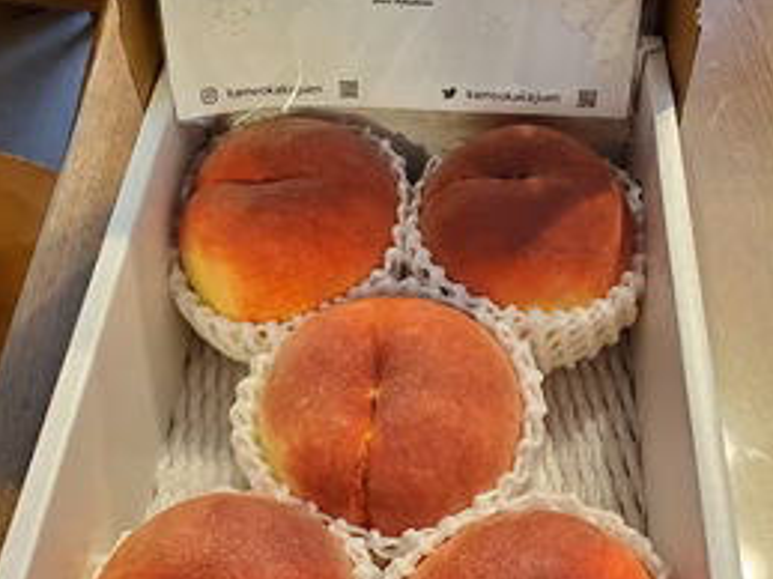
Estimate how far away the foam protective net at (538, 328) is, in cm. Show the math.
Opposite edges: (408, 262), (644, 262)
Physical size: about 10.6 cm
Size in pixels = 644 - 408 = 236 px
Focal length: about 900 px
Depth = focal length * physical size / size in pixels = 900 * 10.6 / 236 = 40.4 cm
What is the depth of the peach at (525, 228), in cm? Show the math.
Opposite edges: (417, 215), (629, 215)
Physical size: about 9.1 cm
Size in pixels = 629 - 417 = 212 px
Depth = focal length * physical size / size in pixels = 900 * 9.1 / 212 = 38.6 cm
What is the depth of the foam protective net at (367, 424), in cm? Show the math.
Opposite edges: (230, 426), (543, 426)
Physical size: about 12.1 cm
Size in pixels = 543 - 230 = 313 px
Depth = focal length * physical size / size in pixels = 900 * 12.1 / 313 = 34.8 cm
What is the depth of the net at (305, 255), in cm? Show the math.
Opposite edges: (251, 117), (249, 363)
Physical size: about 11.2 cm
Size in pixels = sqrt((251 - 249)^2 + (363 - 117)^2) = 246 px
Depth = focal length * physical size / size in pixels = 900 * 11.2 / 246 = 41.0 cm
